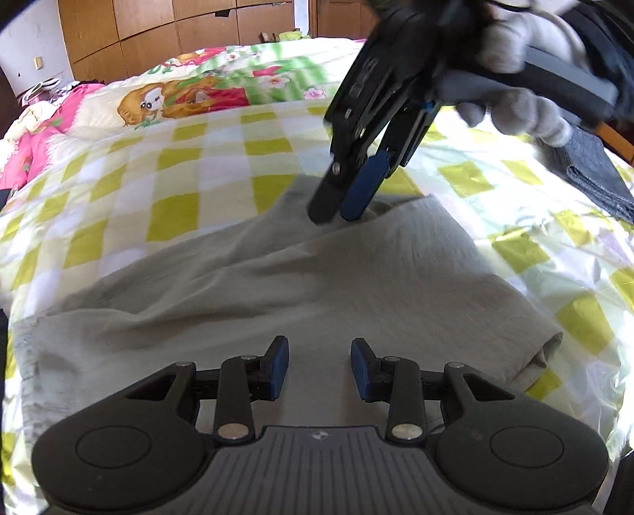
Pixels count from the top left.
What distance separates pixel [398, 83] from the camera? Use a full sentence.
Pixel [398, 83] appears at a camera distance of 0.127 m.
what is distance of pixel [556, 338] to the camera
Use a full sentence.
From the viewpoint of this photo, pixel [556, 338] is 0.171 m away.
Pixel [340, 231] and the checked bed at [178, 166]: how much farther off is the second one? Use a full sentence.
The depth of the checked bed at [178, 166] exceeds that of pixel [340, 231] by 0.064 m.
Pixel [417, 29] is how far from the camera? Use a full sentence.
Pixel [417, 29] sits 0.106 m from the camera.
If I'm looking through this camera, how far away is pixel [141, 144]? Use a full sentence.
Seen from the camera, pixel [141, 144] lies at a depth of 0.354 m.
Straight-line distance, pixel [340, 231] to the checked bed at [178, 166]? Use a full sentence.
Going straight from pixel [340, 231] to the checked bed at [178, 166] covers 0.209 m.
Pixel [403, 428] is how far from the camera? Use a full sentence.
The z-distance from the camera to pixel [403, 428] is 0.061 m.
